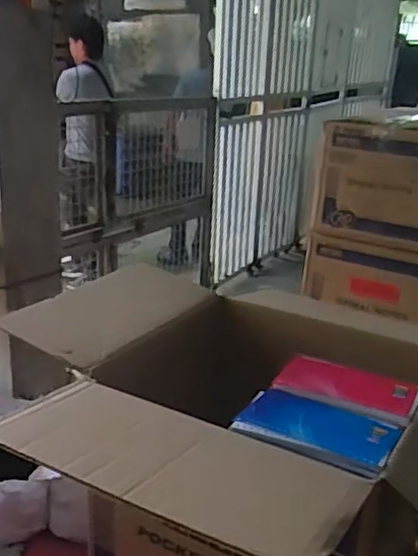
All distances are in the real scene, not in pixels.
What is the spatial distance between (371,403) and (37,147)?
1.780 m

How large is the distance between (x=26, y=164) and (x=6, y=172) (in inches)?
3.65

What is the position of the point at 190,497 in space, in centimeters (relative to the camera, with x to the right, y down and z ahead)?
(-1.3, 15.7, 45.2)

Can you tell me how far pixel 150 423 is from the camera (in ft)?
1.766

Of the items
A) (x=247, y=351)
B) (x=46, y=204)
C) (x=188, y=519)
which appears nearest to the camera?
(x=188, y=519)

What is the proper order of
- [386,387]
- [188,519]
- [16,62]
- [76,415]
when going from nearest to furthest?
[188,519], [76,415], [386,387], [16,62]

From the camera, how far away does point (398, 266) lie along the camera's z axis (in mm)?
1779

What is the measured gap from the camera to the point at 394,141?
1748mm

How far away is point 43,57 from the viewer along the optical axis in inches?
79.94

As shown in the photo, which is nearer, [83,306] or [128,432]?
[128,432]

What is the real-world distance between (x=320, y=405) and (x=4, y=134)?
1700 mm

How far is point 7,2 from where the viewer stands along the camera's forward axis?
6.158 ft

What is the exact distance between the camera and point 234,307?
0.837 metres

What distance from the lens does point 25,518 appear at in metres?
0.785

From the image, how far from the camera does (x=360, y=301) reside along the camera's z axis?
1863 millimetres

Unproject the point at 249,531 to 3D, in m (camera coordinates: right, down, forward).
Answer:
(0.027, 0.168, 0.420)

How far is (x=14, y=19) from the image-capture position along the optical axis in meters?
1.911

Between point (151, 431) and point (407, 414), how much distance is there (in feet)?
0.802

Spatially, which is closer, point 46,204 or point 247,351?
point 247,351

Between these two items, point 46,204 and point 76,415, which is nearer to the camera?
point 76,415

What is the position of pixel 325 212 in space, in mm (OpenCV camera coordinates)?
(328, -183, 1840)

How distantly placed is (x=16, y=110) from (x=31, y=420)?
168.8 centimetres

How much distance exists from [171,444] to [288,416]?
0.416ft
